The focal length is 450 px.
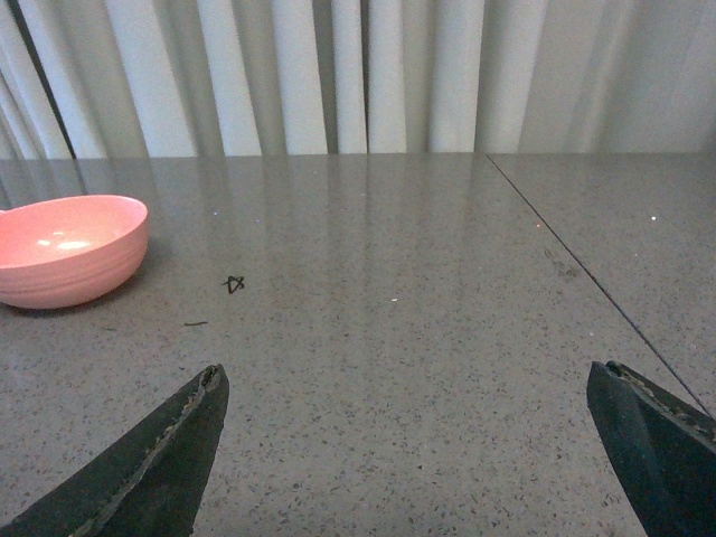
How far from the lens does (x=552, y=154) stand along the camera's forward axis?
69.5 cm

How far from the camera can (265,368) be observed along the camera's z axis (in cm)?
28.1

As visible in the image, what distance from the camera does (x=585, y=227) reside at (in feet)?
1.51

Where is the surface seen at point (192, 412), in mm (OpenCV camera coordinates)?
(-31, 26, 82)

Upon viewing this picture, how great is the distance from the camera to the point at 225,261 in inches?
16.04

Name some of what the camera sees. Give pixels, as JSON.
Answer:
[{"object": "bowl", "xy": [66, 250]}]

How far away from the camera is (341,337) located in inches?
12.09

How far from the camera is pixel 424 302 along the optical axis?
0.34m

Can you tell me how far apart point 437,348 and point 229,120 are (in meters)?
0.55

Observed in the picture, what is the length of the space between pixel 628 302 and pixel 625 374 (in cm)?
29.2

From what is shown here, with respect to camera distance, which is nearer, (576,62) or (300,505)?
(300,505)

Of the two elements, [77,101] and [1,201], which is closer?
[1,201]

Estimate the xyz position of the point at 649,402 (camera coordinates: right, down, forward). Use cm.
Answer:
(5.4, 2.4, 8.2)

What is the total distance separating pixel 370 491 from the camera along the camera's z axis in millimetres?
207

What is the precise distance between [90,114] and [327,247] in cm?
53.1

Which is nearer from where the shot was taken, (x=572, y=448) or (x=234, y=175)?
(x=572, y=448)

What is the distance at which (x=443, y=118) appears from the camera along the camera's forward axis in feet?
2.30

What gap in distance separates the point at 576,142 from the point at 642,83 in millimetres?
121
